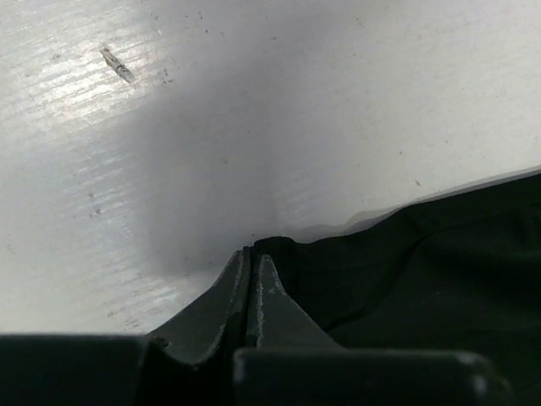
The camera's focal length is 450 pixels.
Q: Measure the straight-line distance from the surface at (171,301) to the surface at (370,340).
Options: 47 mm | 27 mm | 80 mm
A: 80 mm
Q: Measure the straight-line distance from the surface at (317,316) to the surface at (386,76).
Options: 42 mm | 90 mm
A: 90 mm
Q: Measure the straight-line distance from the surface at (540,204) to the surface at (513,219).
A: 12 mm
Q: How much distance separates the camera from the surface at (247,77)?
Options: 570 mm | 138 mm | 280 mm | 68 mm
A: 138 mm
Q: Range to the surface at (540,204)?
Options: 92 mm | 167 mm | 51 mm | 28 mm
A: 167 mm
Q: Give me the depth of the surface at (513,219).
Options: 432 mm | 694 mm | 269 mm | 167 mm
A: 167 mm
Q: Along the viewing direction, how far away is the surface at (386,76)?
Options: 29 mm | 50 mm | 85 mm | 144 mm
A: 144 mm
